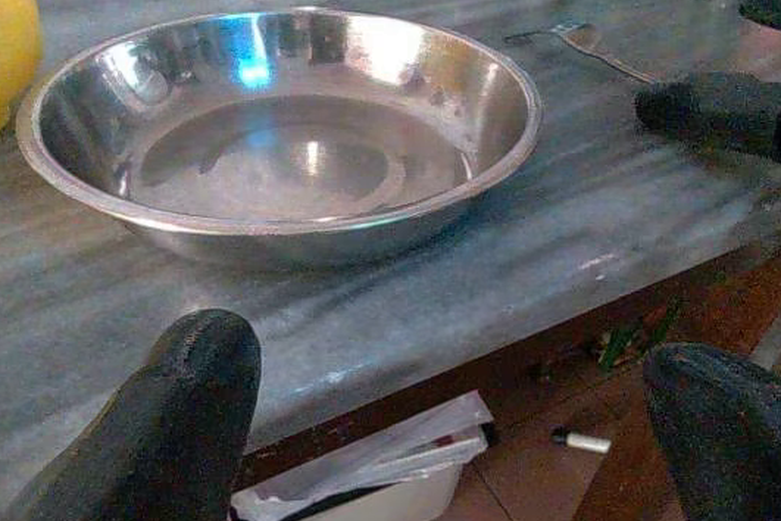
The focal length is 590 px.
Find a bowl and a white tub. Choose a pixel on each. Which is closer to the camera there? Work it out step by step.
Bowl: pixel (278, 119), depth ≈ 23.7 cm
White tub: pixel (356, 507), depth ≈ 67.4 cm
Comparison: 23.7 < 67.4
Answer: bowl
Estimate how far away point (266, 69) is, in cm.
24.4
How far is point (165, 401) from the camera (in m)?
0.070
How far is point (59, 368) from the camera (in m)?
0.148
